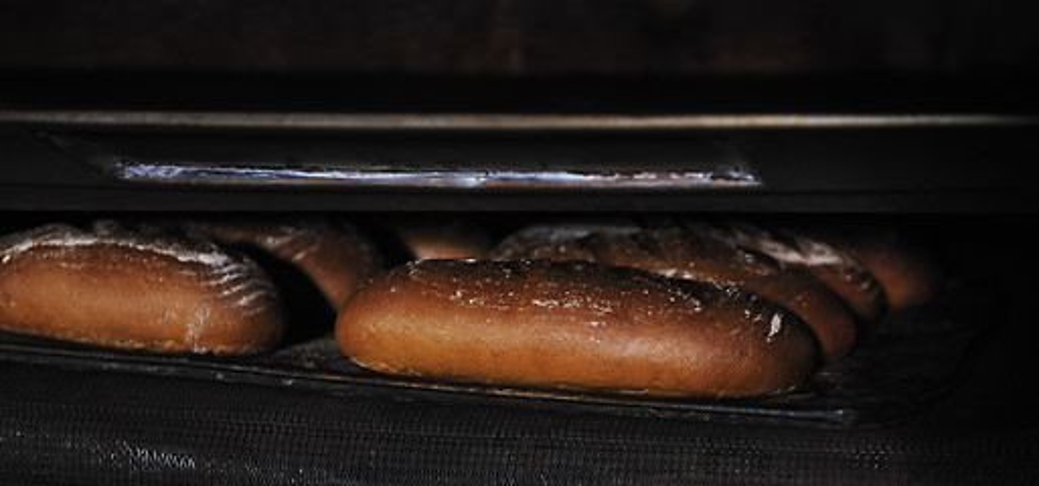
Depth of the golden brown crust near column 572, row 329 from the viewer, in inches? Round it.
Around 38 in
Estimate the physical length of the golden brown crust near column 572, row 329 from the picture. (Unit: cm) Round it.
Around 29 cm
